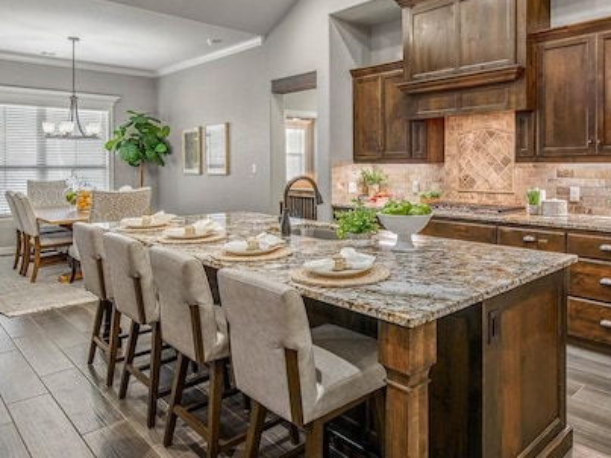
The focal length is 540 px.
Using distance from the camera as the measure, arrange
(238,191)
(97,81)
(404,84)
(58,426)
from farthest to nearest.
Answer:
1. (97,81)
2. (238,191)
3. (404,84)
4. (58,426)

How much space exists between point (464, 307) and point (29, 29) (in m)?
7.26

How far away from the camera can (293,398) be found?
167 centimetres

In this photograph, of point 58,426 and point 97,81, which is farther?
point 97,81

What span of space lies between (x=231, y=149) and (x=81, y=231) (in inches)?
182

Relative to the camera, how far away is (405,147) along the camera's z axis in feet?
17.4

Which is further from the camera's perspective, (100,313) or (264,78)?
(264,78)

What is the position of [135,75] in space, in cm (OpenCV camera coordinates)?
(-280, -257, 969)

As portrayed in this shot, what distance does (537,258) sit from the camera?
2.22m

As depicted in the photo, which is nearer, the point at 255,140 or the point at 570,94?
the point at 570,94

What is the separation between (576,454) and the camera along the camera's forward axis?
2.27 m

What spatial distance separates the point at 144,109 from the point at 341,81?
198 inches

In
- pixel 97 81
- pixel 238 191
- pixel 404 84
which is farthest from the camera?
pixel 97 81

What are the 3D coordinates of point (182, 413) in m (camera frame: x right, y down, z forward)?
(-0.55, 0.84, 2.50)

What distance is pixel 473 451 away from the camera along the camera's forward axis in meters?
1.83

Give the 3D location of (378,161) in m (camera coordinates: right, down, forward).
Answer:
(0.78, -0.71, 5.64)

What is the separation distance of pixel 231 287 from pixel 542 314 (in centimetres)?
126

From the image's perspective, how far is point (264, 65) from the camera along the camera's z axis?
711 centimetres

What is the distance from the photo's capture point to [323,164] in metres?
5.89

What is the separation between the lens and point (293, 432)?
252 centimetres

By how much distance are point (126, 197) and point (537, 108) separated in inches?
175

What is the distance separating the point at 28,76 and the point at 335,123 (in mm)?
5348

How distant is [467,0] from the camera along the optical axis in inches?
175
